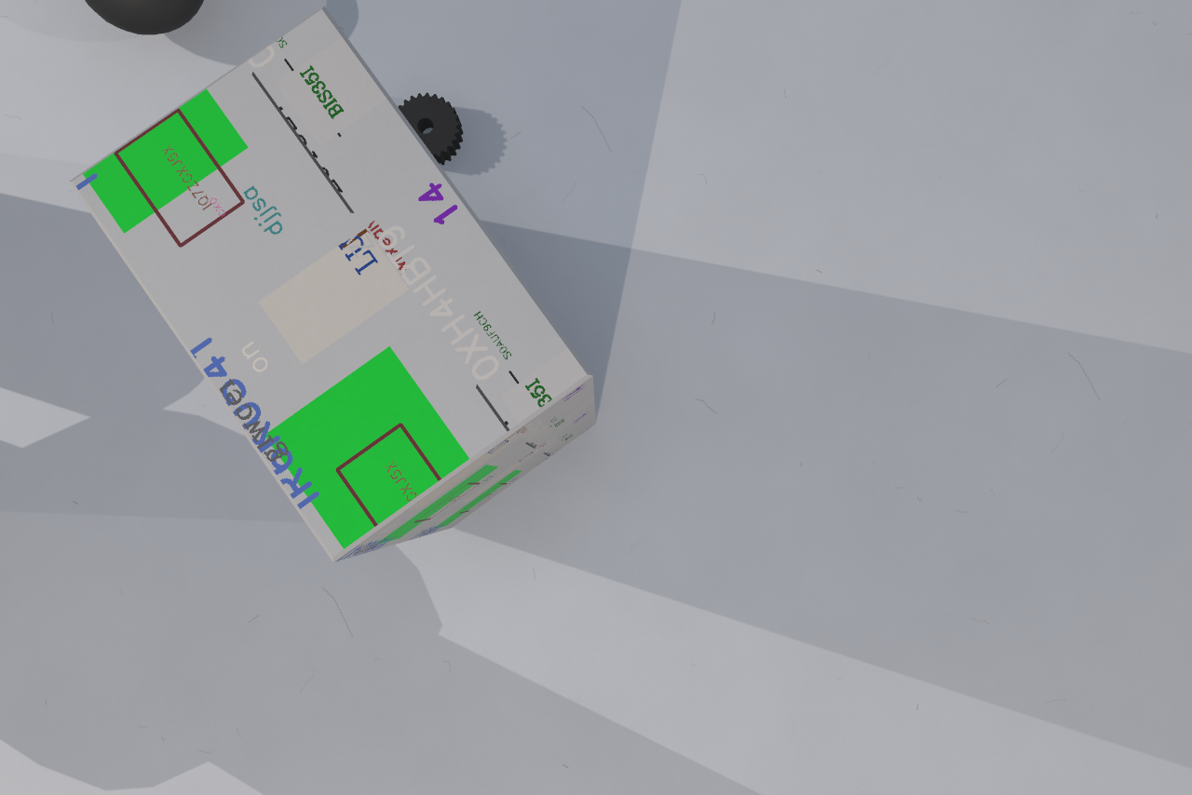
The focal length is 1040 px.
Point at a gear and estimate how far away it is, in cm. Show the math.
Position in the image: (437, 120)
Opposite edges: (417, 95), (456, 149)
Size in pixels = √((456 − 417)² + (149 − 95)²) = 67 px
Real size ≈ 2.3 cm
Depth = focal length × real size / size in pixels = 1040 × 2.3 / 67 = 35.7 cm
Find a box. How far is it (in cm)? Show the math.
Position in the image: (340, 294)
Opposite edges: (212, 388), (470, 208)
Size in pixels = √((470 − 212)² + (388 − 208)²) = 315 px
Real size ≈ 6.0 cm
Depth = focal length × real size / size in pixels = 1040 × 6.0 / 315 = 19.8 cm
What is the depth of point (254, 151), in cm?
20.3
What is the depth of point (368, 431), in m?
0.199
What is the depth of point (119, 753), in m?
0.349
